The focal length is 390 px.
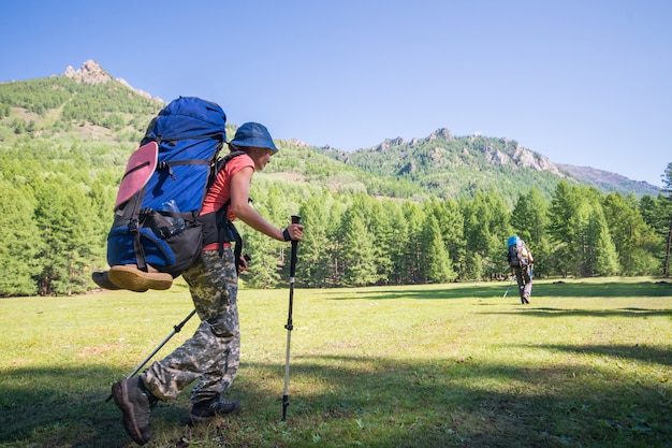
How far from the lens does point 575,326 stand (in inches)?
448

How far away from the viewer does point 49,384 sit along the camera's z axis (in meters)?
6.59

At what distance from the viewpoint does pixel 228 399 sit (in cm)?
553

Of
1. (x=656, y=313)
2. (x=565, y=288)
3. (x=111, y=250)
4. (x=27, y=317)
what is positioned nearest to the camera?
(x=111, y=250)

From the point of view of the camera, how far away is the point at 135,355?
348 inches

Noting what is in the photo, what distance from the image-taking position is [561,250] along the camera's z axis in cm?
6919

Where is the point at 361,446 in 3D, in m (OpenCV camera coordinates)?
(0.24, 2.15, 3.78)

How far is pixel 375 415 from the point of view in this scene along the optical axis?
182 inches

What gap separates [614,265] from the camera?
208 feet

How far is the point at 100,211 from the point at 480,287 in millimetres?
67674

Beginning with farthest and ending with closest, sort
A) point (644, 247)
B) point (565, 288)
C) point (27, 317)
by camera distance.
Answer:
point (644, 247) → point (565, 288) → point (27, 317)

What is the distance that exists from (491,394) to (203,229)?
4427mm

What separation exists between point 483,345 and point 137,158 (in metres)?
8.03

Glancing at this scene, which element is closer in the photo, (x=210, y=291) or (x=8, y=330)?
(x=210, y=291)

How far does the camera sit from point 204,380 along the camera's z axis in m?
4.43

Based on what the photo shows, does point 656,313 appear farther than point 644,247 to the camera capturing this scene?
No

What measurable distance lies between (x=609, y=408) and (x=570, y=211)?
74.5 m

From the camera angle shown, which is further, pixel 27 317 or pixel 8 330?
pixel 27 317

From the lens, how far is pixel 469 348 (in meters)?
8.58

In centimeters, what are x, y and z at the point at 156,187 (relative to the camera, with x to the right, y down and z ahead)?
(-181, -37, 392)

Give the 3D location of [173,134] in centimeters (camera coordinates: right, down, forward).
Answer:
(-173, -95, 416)

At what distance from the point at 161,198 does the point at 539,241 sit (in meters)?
78.0

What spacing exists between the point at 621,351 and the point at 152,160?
905cm
